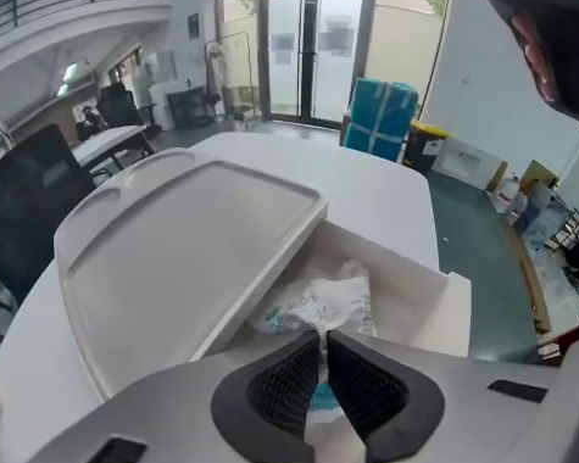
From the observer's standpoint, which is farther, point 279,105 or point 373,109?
point 279,105

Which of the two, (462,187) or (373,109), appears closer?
(373,109)

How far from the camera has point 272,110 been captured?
3.023 meters

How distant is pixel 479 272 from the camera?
3.180 feet

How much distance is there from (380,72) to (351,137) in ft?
4.528

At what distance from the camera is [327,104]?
2.526 m

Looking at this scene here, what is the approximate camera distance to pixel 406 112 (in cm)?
122.3

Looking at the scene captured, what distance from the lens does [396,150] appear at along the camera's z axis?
1505mm

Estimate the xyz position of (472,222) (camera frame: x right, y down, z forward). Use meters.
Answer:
(1.809, -0.114, 1.304)

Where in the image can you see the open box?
[417,293]

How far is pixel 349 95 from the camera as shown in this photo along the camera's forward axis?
2.273m

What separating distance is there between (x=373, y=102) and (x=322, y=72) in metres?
1.573

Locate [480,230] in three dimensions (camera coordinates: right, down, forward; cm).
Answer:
(185.1, -2.7, 122.6)

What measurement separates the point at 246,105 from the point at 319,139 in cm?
170.4

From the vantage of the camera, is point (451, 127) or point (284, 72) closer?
point (451, 127)

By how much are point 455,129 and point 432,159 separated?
59.4 centimetres

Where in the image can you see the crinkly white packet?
[326,297]

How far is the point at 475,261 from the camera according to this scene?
1035mm

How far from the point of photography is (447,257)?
109.6 cm
